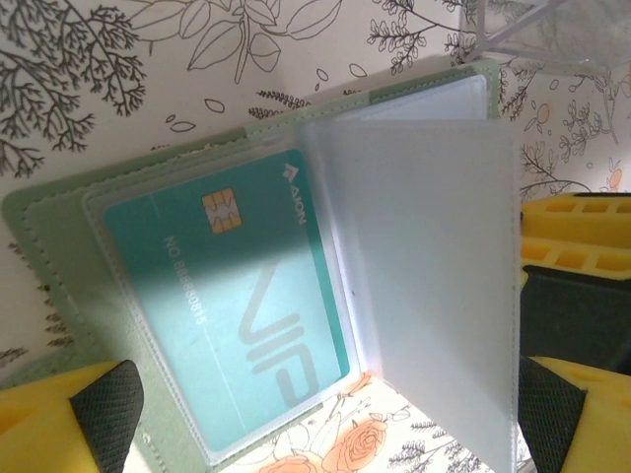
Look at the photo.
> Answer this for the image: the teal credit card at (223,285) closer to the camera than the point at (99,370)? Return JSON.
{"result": false}
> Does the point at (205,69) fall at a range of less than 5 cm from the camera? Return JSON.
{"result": false}
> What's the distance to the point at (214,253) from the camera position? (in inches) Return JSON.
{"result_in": 4.4}
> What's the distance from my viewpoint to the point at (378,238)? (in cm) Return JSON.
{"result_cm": 11.2}
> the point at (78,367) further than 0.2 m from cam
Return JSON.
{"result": false}
